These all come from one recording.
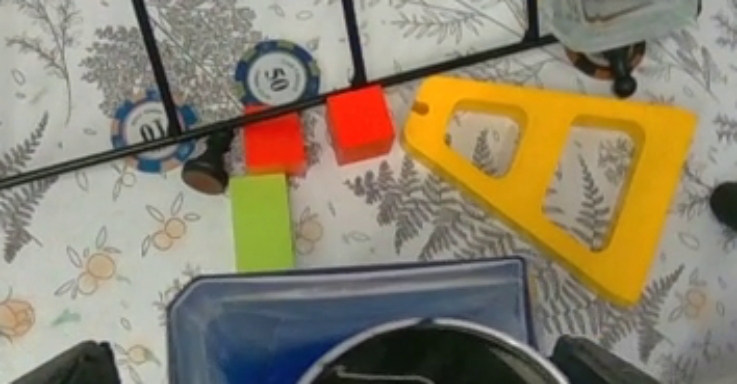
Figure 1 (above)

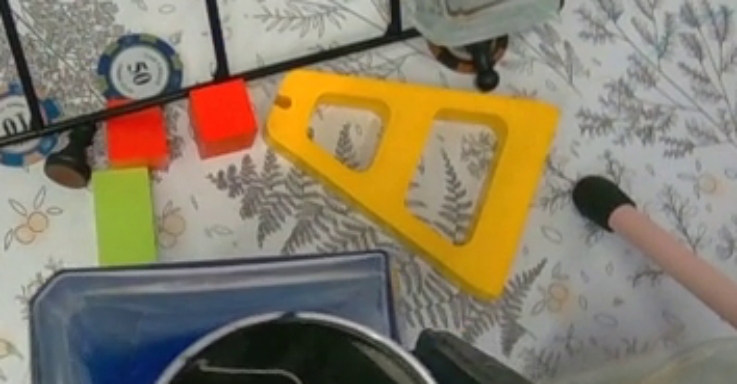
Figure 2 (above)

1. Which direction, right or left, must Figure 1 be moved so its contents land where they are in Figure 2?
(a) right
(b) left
(b) left
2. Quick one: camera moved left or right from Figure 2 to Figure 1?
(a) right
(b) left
(b) left
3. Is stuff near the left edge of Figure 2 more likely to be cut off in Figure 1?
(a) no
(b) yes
(a) no
